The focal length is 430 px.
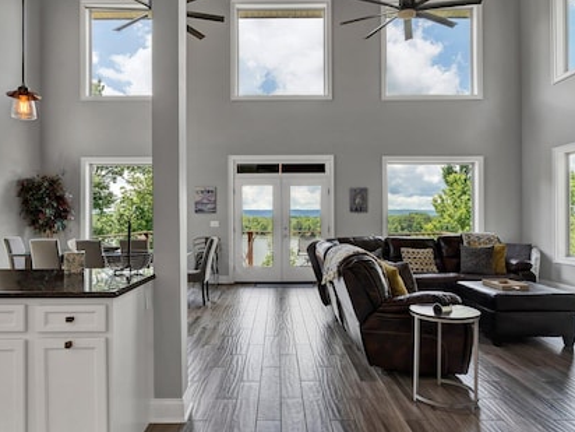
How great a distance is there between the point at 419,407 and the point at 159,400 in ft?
5.55

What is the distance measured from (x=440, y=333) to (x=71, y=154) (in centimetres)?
746

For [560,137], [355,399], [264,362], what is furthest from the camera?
[560,137]

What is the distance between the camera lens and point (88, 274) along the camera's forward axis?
106 inches

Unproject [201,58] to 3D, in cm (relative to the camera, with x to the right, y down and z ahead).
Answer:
(-162, -298, 812)

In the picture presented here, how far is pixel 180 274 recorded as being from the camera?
2.75 meters

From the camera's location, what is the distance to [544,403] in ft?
9.73

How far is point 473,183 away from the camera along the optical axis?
27.2 ft

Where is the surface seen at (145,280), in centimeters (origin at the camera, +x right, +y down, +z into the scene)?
(-84, 38, 256)

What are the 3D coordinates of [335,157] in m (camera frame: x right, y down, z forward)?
(0.90, -1.11, 8.17)

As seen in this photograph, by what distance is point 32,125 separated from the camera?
7791 millimetres

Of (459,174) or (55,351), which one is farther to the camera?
(459,174)

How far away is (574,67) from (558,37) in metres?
0.69

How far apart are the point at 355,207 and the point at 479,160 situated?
2.49 metres

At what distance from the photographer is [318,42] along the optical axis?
824cm

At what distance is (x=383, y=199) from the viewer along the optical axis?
817 cm

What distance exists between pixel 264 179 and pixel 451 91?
3910mm

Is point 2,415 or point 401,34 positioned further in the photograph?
point 401,34

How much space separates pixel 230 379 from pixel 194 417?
66 centimetres

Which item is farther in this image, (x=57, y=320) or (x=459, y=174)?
(x=459, y=174)

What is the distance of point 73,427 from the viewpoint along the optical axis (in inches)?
83.5

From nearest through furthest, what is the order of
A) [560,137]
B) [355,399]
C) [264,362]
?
[355,399] → [264,362] → [560,137]

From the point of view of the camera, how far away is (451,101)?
26.9 feet
